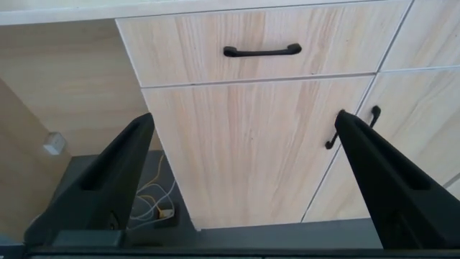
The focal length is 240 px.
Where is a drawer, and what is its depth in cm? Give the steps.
Pixel: (342, 32)
Edge pixels: (128, 52), (392, 35)
Apparent size = √((392 − 128)² + (52 − 35)²) = 265 px
Physical size ≈ 42.1 cm
Distance from the camera = focal length × physical size ÷ apparent size = 240 × 42.1 ÷ 265 = 38.1 cm
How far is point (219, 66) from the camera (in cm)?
39.5
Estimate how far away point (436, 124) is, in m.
0.61
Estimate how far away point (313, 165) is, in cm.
68.8
